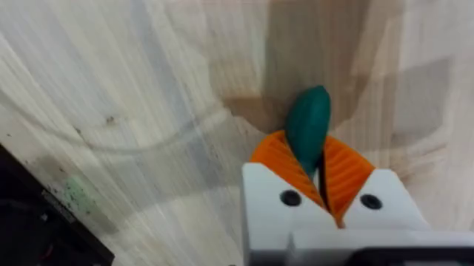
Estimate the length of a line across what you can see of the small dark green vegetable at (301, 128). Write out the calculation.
Actual size ≈ 2.9 cm
Opposite edges: (284, 125), (326, 134)
Size in pixels = √((326 - 284)² + (134 - 125)²) = 43 px
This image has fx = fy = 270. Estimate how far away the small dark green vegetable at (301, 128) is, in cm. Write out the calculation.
Depth = focal length × actual size / size in pixels = 270 × 2.9 / 43 = 18.2 cm
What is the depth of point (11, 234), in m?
0.204
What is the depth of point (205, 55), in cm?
16.8
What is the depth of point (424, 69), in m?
0.179
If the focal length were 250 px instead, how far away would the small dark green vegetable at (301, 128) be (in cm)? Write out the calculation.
Depth = focal length × actual size / size in pixels = 250 × 2.9 / 43 = 16.9 cm
